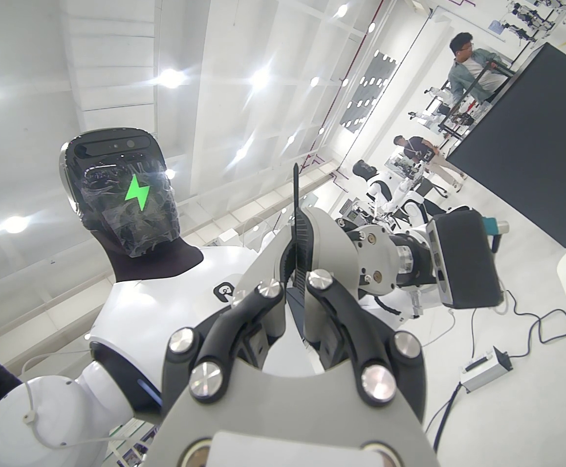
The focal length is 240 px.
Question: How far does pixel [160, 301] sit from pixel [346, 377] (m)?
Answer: 0.361 m

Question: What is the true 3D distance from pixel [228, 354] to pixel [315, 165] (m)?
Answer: 7.323 m

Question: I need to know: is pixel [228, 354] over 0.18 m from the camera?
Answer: no

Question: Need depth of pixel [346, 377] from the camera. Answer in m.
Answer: 0.066 m

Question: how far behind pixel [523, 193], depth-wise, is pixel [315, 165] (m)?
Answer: 5.827 m

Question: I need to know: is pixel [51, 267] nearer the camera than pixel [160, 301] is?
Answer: no

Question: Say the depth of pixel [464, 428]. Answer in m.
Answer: 1.082 m

